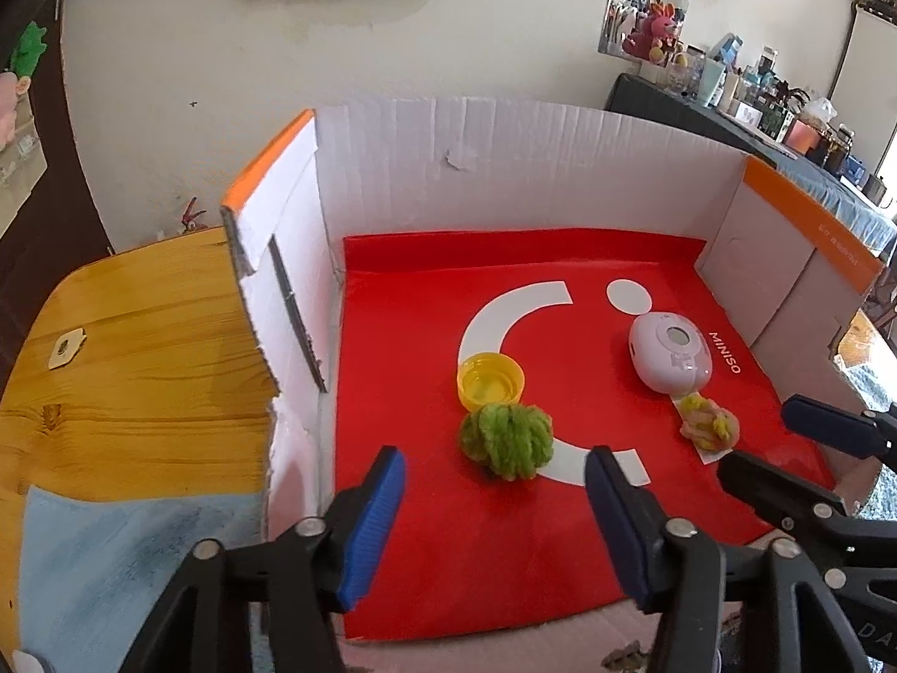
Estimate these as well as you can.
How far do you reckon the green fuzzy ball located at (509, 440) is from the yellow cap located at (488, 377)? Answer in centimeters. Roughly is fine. 4 centimeters
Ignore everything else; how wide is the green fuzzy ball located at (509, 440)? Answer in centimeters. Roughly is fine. 4 centimeters
